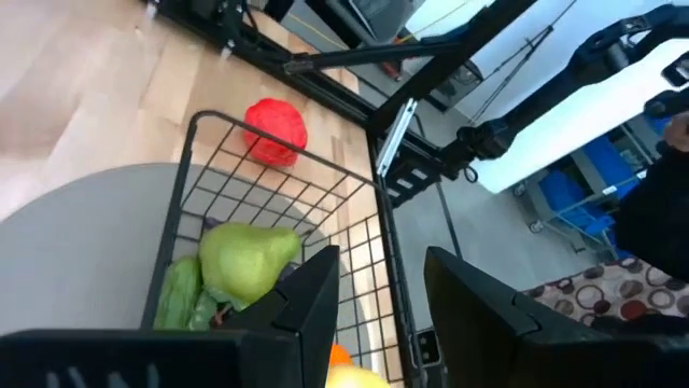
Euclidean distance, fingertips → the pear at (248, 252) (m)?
Close to 0.211 m.

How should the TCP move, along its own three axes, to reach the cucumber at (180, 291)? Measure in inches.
It's 5.7 in to the left, 4.3 in down and 5.4 in forward in the gripper's frame.

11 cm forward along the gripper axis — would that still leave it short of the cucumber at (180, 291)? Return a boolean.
True

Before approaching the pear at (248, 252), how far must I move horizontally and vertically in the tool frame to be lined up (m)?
To center the pear at (248, 252) on the tool axis, the gripper moves 0.095 m to the left and 0.089 m down.

